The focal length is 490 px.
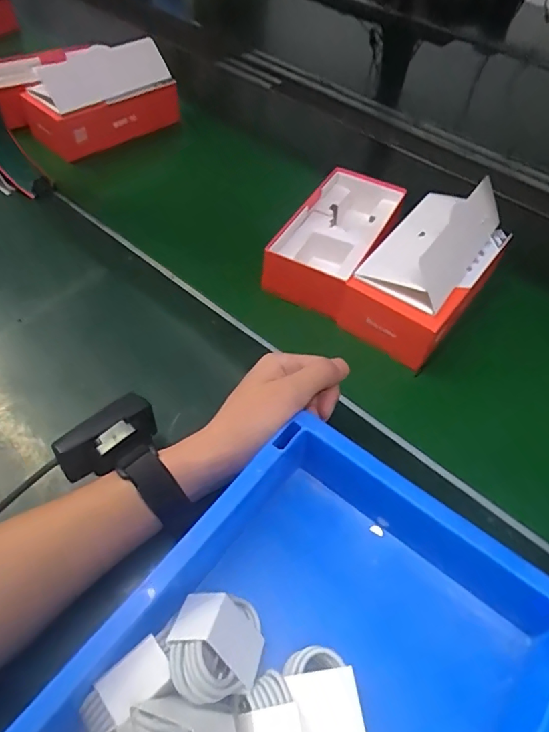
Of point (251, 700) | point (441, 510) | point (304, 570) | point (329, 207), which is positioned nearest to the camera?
point (251, 700)

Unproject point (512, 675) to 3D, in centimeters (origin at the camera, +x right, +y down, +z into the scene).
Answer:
(13.9, 18.0, 28.7)

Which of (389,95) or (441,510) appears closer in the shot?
(441,510)

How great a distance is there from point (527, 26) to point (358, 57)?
0.402 m

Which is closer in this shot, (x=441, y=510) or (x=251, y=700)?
(x=251, y=700)

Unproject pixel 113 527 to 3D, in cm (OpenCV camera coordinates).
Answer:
(-10.2, 10.2, 31.2)

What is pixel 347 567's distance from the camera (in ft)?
1.107

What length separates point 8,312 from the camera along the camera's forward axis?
18.22 inches

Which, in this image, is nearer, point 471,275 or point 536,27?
point 471,275

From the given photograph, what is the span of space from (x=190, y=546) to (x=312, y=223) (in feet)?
1.193

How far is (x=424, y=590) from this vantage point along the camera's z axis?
325 millimetres

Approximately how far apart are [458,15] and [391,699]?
1.360m

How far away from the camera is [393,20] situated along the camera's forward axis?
3.688 feet

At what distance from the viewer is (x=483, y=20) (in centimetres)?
114.9

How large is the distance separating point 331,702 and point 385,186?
50.5 cm

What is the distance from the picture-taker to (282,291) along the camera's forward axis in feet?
1.667

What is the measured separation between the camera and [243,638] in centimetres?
27.8

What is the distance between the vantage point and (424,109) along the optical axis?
4.119 feet

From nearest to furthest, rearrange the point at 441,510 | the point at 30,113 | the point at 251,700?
1. the point at 251,700
2. the point at 441,510
3. the point at 30,113

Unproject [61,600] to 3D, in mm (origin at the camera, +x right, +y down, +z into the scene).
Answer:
(-131, 145, 303)

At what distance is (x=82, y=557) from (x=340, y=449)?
0.177m

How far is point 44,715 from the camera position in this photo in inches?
9.46

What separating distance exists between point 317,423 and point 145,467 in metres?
0.117
